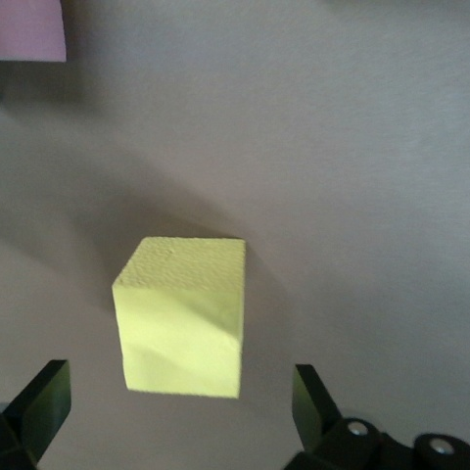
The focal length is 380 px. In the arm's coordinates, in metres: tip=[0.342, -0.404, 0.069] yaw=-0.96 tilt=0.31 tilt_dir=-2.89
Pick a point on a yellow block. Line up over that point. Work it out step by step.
Yellow block: pixel (180, 315)
Where the gripper would land: (188, 354)
Gap right in the image ≈ -0.002 m
Gap up in the image ≈ 0.021 m
Image right, in the arm's axes = (cos(yaw), sin(yaw)) = (cos(-0.96), sin(-0.96)) = (0.574, -0.819)
Image up, in the arm's axes = (-sin(yaw), cos(yaw)) = (0.819, 0.574)
Move = gap right · image right + gap up · image up = -0.002 · (0.574, -0.819) + 0.021 · (0.819, 0.574) = (0.016, 0.014) m
Target = tip + move = (0.342, -0.404) + (0.016, 0.014) = (0.358, -0.390) m
Distance to move = √(0.016² + 0.014²) = 0.021 m
Already lined up (within 0.02 m)? 0.021 ≥ 0.02, so no
